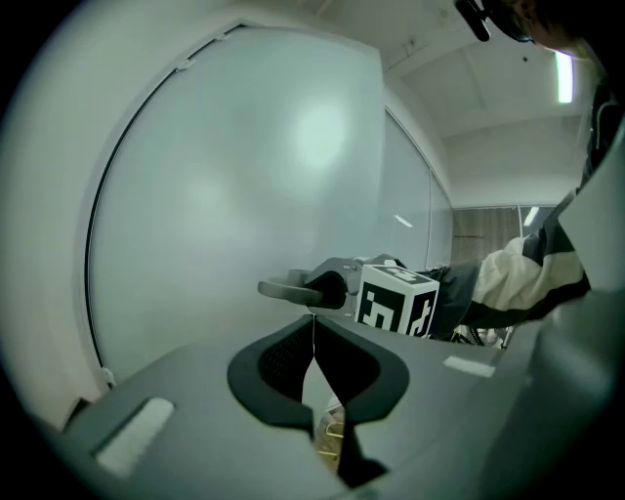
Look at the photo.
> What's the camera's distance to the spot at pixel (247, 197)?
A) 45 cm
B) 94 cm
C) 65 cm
A
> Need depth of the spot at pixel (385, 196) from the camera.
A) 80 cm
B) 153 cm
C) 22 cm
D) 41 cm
A
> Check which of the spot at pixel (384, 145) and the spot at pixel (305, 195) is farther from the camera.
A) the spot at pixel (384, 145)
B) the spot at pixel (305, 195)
A
